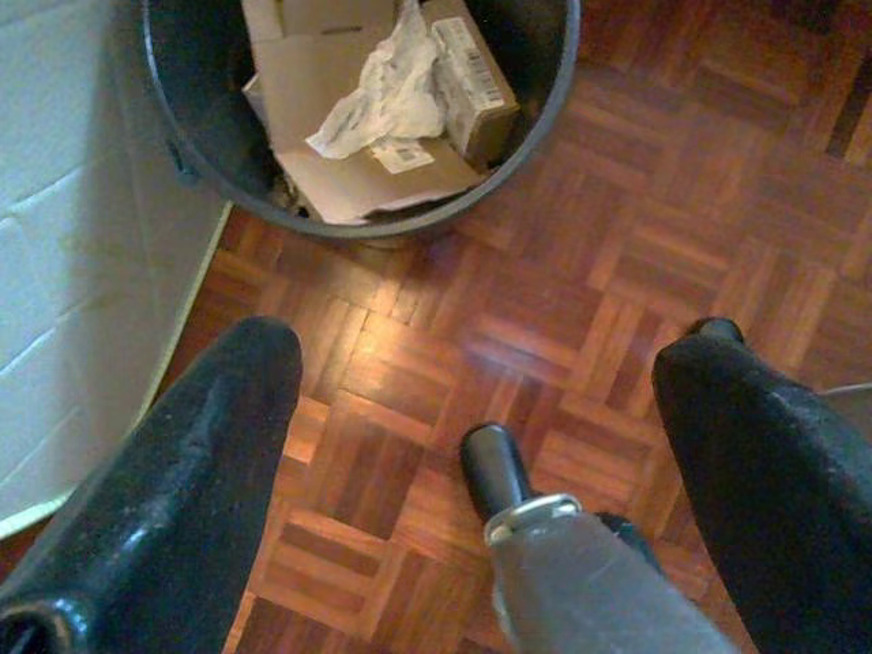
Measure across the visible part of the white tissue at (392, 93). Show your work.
Real span ≈ 9.4 cm
Opposite edges: (362, 72), (443, 129)
Span in pixels = √((443 − 362)² + (129 − 72)²) = 99 px
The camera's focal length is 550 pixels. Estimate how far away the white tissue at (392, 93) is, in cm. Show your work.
Distance = focal length × real span ÷ span in pixels = 550 × 9.4 ÷ 99 = 52.2 cm
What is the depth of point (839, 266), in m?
0.644
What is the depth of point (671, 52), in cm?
65.0
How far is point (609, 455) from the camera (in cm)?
64.4
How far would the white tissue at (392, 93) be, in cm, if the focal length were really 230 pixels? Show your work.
Distance = focal length × real span ÷ span in pixels = 230 × 9.4 ÷ 99 = 21.8 cm
